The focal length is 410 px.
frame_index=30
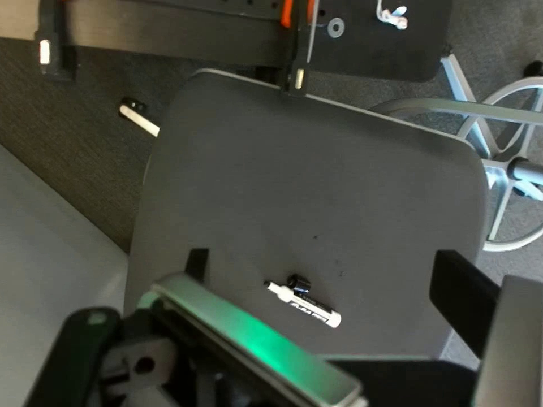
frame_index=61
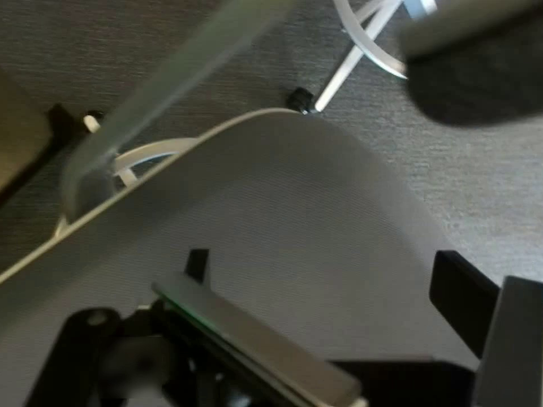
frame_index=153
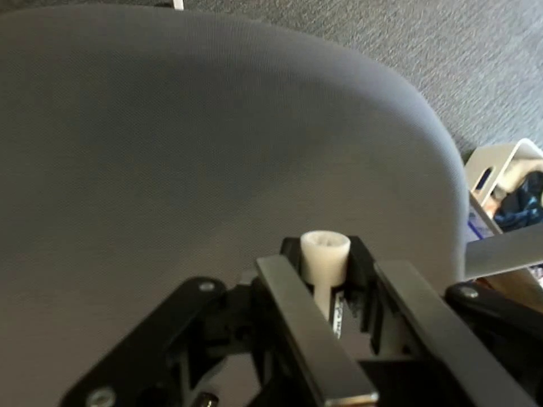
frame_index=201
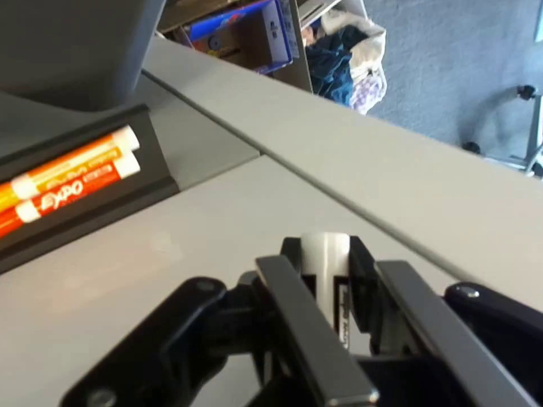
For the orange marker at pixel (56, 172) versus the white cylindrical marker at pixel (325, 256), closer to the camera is the white cylindrical marker.
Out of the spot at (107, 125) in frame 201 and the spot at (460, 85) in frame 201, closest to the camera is the spot at (107, 125) in frame 201.
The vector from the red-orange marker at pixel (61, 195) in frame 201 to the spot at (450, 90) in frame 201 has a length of 196.1 centimeters.
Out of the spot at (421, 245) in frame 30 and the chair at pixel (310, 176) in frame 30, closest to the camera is the chair at pixel (310, 176) in frame 30.
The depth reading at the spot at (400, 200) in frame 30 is 53.1 centimeters.
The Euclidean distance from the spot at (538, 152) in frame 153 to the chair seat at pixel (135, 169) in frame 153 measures 127.3 centimeters.
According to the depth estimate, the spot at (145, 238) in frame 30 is 46.6 centimeters from the camera.
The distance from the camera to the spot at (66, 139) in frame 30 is 102.3 centimeters.
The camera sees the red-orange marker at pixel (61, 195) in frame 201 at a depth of 30.2 centimeters.
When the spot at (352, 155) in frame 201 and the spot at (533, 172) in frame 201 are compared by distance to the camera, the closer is the spot at (352, 155) in frame 201.
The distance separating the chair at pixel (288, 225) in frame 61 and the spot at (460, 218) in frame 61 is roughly 117.5 centimeters.
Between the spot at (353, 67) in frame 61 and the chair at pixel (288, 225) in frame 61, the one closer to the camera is the chair at pixel (288, 225) in frame 61.
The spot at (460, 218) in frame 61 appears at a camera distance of 132.4 centimeters.
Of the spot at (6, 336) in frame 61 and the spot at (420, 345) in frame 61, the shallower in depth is the spot at (6, 336) in frame 61.
